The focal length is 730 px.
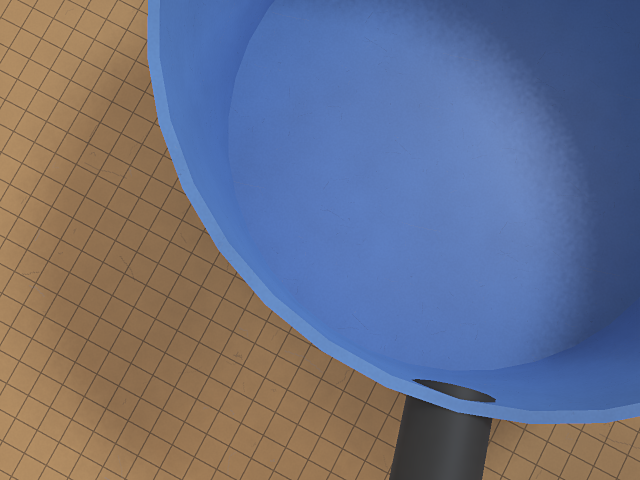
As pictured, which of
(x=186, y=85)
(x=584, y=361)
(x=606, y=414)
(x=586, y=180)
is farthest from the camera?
(x=586, y=180)

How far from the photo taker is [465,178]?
0.957 ft

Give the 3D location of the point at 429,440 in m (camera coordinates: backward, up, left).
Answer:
(-0.172, -0.047, -0.026)

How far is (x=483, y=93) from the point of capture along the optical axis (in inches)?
11.64

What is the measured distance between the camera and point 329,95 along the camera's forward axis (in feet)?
0.971

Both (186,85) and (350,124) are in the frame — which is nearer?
(186,85)

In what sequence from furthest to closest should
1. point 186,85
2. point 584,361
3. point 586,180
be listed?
point 586,180 → point 584,361 → point 186,85

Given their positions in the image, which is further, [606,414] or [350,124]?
[350,124]

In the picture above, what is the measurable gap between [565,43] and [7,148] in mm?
230

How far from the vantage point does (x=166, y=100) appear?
182 millimetres

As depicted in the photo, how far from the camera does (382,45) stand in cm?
29.8

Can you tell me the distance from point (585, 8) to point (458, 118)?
0.070m

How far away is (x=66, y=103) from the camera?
300 mm

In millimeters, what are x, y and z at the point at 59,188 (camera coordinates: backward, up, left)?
(-296, 21, 105)

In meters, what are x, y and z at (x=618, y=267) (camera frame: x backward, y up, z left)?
(-0.287, -0.011, -0.117)

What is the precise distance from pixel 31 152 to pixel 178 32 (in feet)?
0.402

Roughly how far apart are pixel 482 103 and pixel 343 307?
3.90 inches

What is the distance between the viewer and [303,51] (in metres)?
0.298

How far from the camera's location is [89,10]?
1.000 feet

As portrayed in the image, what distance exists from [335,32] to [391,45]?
2.3 cm

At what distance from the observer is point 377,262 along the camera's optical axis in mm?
288

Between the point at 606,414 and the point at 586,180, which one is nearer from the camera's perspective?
the point at 606,414

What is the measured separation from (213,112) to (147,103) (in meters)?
0.053
